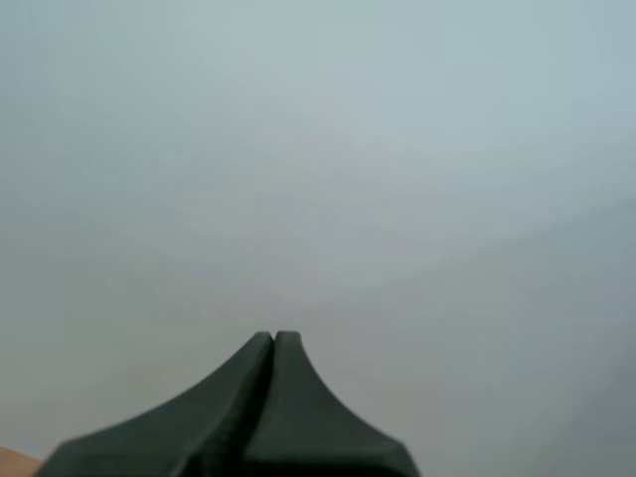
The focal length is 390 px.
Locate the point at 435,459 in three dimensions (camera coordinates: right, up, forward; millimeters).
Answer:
(134, -254, 445)

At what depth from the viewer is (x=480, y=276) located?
17.16 inches

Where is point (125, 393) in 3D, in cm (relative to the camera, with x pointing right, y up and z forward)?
(-23.5, -18.2, 46.1)

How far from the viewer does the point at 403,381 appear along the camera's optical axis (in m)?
0.442

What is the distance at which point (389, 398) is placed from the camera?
0.444 meters

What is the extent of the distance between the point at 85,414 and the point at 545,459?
54.9cm

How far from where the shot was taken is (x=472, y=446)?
0.442m

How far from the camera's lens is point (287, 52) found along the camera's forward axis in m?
0.428

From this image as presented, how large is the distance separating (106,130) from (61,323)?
0.237 meters

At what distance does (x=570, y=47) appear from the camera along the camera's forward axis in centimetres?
42.1

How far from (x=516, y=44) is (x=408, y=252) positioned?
0.853ft

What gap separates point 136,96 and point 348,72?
0.795ft

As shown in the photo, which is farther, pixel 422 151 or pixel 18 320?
pixel 18 320

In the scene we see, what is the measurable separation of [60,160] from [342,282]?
35.7cm

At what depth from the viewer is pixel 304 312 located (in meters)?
0.444

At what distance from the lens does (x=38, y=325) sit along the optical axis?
1.515 ft

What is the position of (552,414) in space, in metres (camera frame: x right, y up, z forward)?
(0.267, -0.200, 0.440)

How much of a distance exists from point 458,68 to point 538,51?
3.51 inches

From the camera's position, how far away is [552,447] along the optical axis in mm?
441
